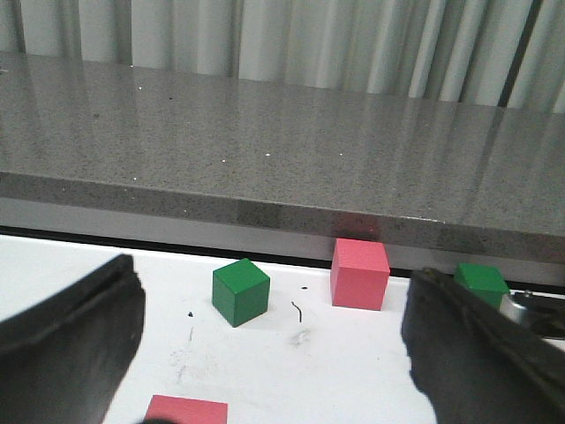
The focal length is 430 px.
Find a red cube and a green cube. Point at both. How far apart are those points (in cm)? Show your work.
Red cube: pixel (360, 272), depth ≈ 50.4 cm
Green cube: pixel (240, 291), depth ≈ 46.7 cm
Offset across the image ≈ 13.7 cm
Depth offset = 50.4 - 46.7 = 3.7 cm
Distance = √(offset across the image² + depth offset²) = √(13.7² + 3.7²) = 14.2 cm
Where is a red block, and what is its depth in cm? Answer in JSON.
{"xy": [186, 410], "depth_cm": 32.6}
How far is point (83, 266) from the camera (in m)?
0.554
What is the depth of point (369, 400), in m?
0.419
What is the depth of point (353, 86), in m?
1.168
